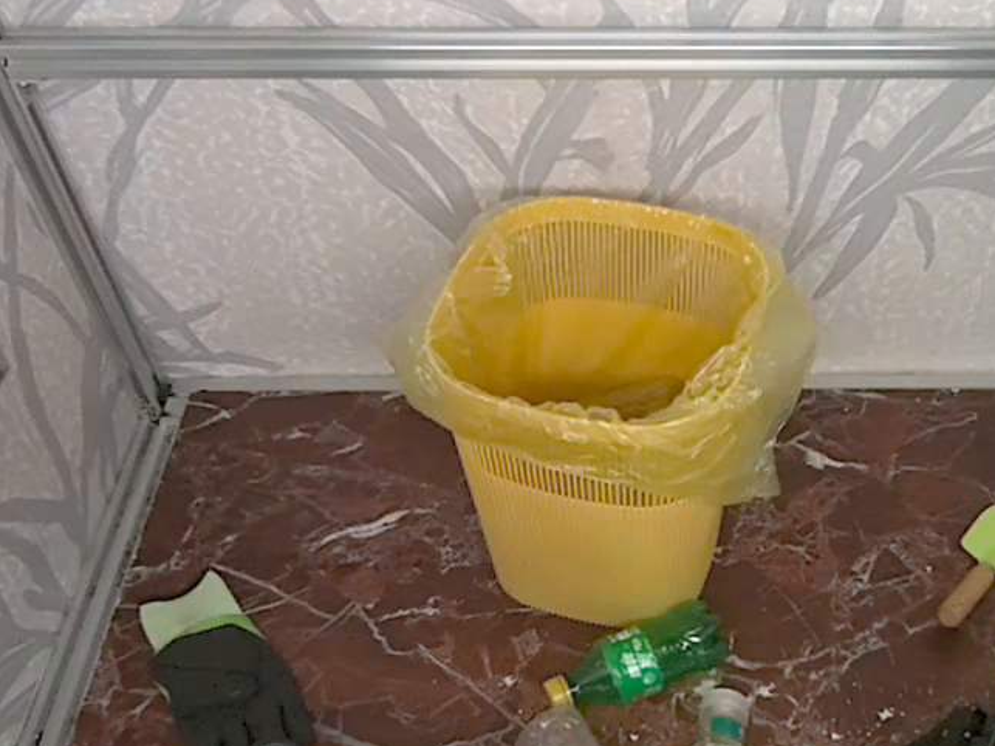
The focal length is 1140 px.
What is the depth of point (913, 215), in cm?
113.7
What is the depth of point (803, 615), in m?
1.06
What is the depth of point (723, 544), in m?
1.11
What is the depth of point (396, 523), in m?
1.13
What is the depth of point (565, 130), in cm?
105.4
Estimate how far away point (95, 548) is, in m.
1.16
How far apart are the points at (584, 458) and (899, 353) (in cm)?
56.6
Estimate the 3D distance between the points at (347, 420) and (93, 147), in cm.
34.8
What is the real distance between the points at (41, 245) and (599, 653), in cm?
65.9
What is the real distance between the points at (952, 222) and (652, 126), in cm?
31.9
